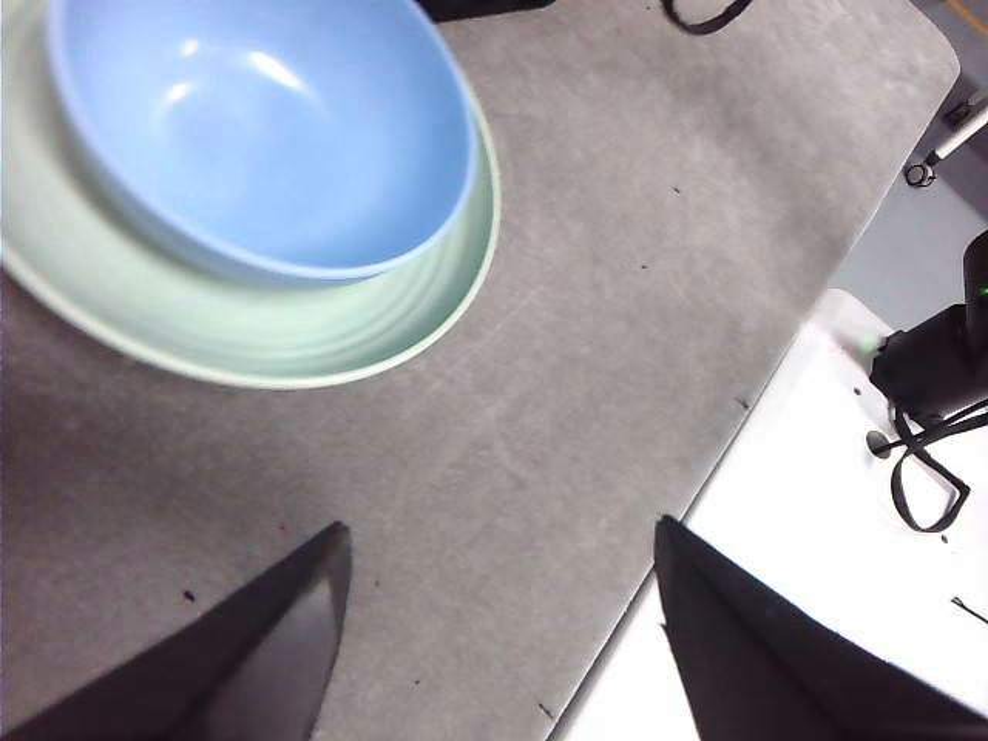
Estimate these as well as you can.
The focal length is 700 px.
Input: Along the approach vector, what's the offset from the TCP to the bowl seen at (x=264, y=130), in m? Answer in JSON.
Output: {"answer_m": 0.234}
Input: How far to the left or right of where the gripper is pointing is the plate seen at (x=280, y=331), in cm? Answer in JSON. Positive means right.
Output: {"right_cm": -9.7}
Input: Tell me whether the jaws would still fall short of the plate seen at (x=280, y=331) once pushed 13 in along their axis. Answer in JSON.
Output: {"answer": false}
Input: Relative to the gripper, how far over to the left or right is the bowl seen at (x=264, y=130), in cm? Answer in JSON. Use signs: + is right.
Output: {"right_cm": -11.1}
